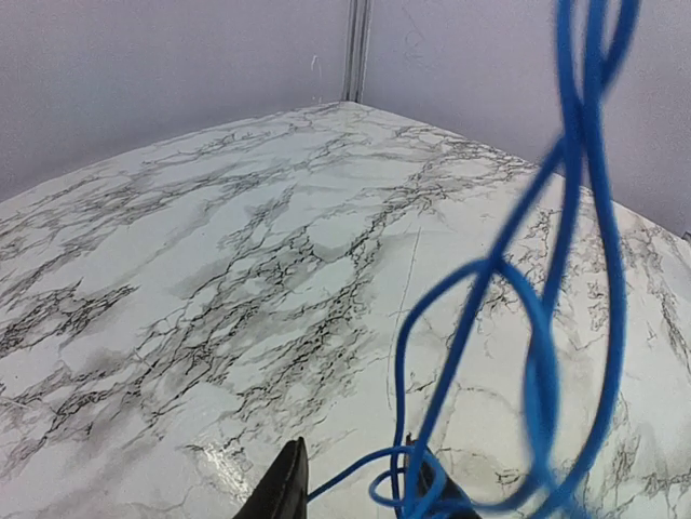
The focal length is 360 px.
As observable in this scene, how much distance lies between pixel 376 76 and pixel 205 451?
2.501 feet

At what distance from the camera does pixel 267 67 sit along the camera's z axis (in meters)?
0.586

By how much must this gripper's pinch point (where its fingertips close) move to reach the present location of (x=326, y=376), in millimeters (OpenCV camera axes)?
(-15, 7, 101)

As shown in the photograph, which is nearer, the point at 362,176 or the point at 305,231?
the point at 305,231

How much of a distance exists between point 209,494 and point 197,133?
0.515m

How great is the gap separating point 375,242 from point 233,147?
0.278m

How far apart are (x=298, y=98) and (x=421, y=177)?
1.296 feet

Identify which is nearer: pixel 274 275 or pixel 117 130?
pixel 274 275

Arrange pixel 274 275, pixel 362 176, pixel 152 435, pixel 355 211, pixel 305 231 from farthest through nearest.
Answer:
pixel 362 176 → pixel 355 211 → pixel 305 231 → pixel 274 275 → pixel 152 435

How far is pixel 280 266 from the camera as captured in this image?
0.266m

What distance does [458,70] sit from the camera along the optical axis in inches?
23.02

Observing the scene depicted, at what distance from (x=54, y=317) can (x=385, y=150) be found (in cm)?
43.0

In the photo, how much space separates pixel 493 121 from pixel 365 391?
1.857ft

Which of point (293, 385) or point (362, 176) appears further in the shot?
point (362, 176)

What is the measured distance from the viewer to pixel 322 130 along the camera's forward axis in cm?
53.8

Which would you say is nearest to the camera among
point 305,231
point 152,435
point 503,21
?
point 152,435

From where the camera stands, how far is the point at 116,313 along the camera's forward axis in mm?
212

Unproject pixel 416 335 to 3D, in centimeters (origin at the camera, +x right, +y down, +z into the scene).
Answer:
(4.0, 4.3, 22.2)

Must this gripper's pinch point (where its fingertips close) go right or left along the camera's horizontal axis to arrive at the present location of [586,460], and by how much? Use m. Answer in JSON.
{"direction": "right", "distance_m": 0.127}

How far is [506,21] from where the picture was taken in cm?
48.1

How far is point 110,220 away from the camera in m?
0.301

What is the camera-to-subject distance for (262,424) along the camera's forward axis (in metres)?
0.166

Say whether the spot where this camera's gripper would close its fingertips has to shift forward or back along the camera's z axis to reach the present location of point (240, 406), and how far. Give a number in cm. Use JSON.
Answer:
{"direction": "forward", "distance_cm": 8.0}

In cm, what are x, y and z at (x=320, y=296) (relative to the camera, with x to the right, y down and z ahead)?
(-2.2, 2.0, 24.3)

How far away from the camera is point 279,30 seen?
22.10 inches

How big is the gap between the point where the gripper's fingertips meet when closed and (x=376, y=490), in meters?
0.071

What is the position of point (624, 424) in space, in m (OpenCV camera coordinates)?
(0.169, 0.097, 0.168)
